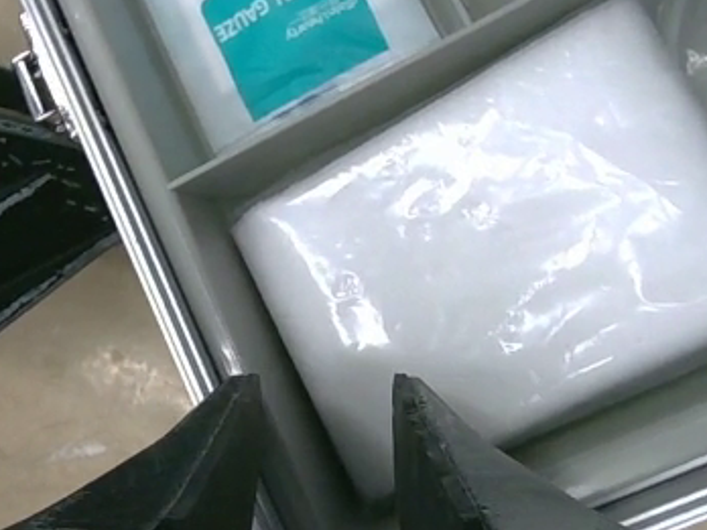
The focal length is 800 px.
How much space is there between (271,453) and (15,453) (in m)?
0.175

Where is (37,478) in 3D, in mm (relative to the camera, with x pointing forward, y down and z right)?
(281, 77, -114)

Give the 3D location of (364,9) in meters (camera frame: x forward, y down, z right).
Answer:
(0.179, -0.056, 0.002)

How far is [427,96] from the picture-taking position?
16.4 centimetres

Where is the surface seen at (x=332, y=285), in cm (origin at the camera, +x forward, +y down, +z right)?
(15.7, 0.4, -0.4)

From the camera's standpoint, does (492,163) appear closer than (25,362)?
Yes

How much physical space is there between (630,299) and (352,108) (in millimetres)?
64

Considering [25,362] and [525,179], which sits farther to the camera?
[25,362]

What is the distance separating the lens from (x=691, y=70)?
0.165 m

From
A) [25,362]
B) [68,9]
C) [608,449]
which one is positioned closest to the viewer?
[608,449]

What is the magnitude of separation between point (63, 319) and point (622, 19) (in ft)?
0.691

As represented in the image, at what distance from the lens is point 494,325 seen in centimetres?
15.1

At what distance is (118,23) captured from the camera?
0.172 meters

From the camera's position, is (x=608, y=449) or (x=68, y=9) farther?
(x=68, y=9)

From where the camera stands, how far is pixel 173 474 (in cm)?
9.4

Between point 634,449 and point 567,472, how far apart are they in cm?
1.2

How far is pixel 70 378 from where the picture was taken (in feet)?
0.920

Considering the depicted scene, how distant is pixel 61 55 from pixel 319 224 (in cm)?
6.1

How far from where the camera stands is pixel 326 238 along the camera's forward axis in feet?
0.518

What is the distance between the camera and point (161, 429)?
27.3 centimetres

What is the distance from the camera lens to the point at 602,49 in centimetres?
15.3

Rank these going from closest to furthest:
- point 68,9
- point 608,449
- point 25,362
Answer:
point 608,449 < point 68,9 < point 25,362

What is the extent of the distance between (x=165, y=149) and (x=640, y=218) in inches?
3.67
